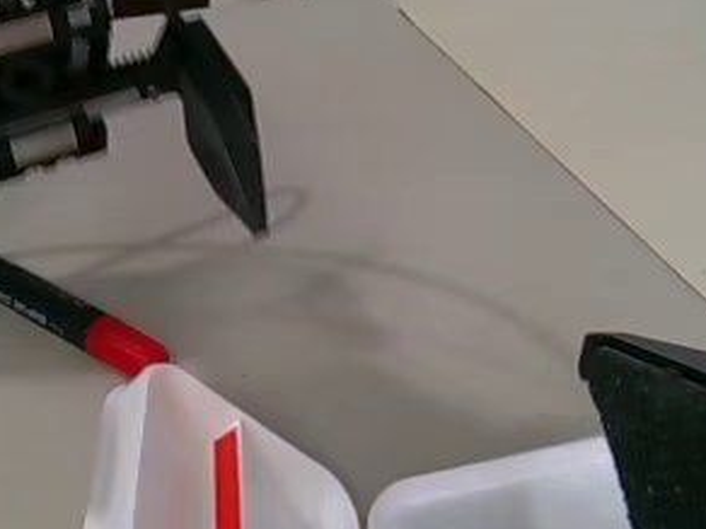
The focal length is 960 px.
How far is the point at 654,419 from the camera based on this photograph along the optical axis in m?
0.095

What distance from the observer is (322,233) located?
425mm

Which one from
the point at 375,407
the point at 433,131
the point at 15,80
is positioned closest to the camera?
the point at 15,80

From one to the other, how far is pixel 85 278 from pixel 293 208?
0.102 metres

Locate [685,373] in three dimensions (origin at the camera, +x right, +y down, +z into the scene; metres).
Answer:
(0.029, 0.010, 0.092)

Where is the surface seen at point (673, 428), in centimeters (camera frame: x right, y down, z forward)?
(2.8, 1.5, 9.1)

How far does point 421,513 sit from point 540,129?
0.292 m

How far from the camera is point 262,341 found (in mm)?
365

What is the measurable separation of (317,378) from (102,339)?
82 millimetres

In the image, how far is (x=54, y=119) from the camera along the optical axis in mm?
259

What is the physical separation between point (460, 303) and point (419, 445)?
80 millimetres

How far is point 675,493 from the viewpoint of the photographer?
0.294 ft

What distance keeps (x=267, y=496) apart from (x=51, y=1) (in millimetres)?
149

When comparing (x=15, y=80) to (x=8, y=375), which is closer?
(x=15, y=80)

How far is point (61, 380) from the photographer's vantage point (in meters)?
0.347

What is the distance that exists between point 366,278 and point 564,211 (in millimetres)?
103

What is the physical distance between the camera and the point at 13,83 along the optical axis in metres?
0.247

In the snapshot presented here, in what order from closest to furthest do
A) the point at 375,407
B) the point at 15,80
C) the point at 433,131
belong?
the point at 15,80 → the point at 375,407 → the point at 433,131

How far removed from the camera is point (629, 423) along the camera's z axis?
0.100m

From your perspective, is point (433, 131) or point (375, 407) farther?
point (433, 131)

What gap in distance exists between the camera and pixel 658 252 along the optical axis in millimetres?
419

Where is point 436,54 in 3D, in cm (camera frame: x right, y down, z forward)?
(4.7, -12.5, 58.8)

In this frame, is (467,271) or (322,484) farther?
(467,271)
